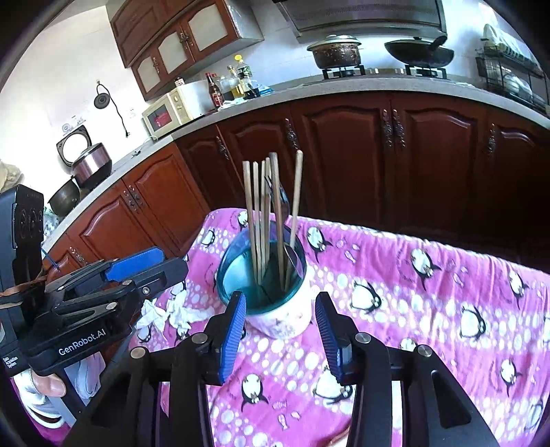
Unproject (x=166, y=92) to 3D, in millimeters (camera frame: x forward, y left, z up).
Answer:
(1272, 934, 1288)

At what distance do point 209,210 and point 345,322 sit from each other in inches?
58.88

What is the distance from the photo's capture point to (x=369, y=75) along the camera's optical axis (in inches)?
22.09

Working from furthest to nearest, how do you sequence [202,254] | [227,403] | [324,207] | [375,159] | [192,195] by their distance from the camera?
[192,195] → [324,207] → [375,159] → [202,254] → [227,403]

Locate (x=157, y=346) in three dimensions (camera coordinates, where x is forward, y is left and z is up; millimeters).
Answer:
(344, 243, -207)

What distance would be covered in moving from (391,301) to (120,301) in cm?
33.3

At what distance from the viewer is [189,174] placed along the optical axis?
1245 millimetres

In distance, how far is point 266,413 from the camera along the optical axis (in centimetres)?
22.2

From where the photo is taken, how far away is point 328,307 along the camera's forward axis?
102mm

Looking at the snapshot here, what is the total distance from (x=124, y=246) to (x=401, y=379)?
1.251m

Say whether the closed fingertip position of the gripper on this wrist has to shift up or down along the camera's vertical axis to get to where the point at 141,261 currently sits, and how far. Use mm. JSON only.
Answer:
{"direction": "up", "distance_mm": 22}

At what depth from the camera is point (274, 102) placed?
28.07 inches

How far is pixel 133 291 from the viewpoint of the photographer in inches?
4.15

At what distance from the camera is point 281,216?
0.841 feet

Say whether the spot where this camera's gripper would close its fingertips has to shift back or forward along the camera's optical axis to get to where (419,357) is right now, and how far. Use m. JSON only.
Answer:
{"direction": "back", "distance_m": 0.069}

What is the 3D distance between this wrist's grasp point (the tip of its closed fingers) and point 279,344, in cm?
20.6

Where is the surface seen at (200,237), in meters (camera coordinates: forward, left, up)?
(0.556, 0.209, 0.020)

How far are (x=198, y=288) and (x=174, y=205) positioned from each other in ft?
3.153

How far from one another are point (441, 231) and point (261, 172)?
37.81 inches

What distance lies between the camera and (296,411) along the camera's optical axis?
8.50 inches

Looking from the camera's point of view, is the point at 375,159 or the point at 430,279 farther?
the point at 375,159

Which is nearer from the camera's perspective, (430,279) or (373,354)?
(373,354)

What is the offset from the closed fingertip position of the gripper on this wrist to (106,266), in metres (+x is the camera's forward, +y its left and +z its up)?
(0.013, 0.152, 0.017)

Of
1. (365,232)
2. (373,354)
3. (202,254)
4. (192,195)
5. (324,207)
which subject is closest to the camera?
(373,354)

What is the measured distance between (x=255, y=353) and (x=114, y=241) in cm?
103.6

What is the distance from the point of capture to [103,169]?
2.672 ft
